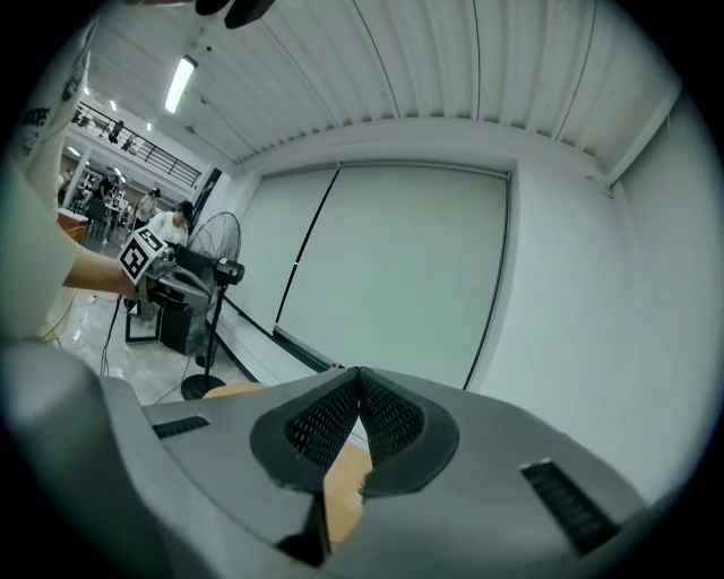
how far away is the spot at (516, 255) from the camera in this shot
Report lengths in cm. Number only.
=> 82.6
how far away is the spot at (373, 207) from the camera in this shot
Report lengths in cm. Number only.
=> 148.3
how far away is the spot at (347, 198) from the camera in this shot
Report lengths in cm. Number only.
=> 162.5
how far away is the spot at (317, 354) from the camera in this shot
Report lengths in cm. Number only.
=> 143.5
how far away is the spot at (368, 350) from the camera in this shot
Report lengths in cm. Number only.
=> 127.1
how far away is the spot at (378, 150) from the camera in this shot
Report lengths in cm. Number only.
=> 145.9
